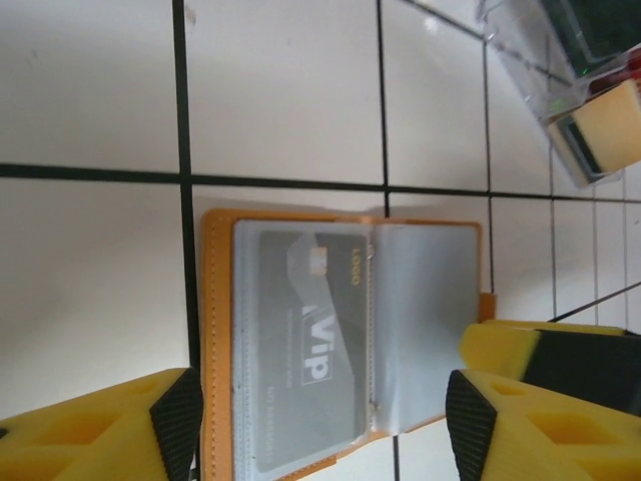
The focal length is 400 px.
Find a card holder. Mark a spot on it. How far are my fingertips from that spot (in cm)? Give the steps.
Where the fingertips would meet: at (324, 387), depth ≈ 9.4 cm
Card holder: at (337, 316), depth ≈ 15.9 cm
Ahead = object depth − fingertip depth = 15.9 − 9.4 = 6.5 cm
Right of the fingertips ≈ 0.6 cm
Down from the fingertips ≈ -0.5 cm
Straight-line distance = √(ahead² + right² + down²) = √(6.5² + 0.6² + (-0.5)²) = 6.5 cm
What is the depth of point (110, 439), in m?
0.060
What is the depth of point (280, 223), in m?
0.146
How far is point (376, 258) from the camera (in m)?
0.174
